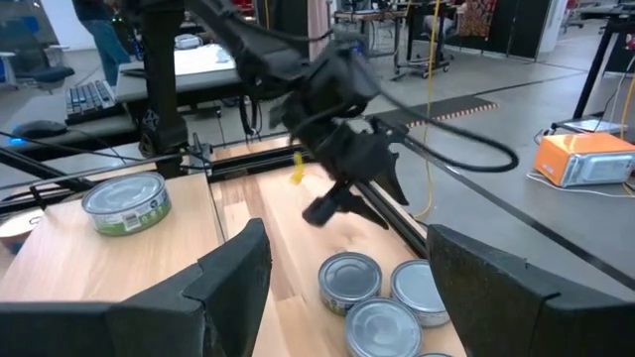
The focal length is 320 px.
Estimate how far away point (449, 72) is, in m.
4.974
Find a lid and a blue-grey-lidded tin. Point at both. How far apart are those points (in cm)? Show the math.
Lid: pixel (382, 325), depth: about 36.6 cm
Blue-grey-lidded tin: pixel (349, 276), depth: about 43.4 cm
Gap across the image: about 4.9 cm
Depth gap = 43.4 - 36.6 = 6.8 cm
Distance = sqrt(gap across the image^2 + depth gap^2) = sqrt(4.9^2 + 6.8^2) = 8.4 cm
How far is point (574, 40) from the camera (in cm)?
580.8
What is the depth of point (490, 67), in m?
5.045
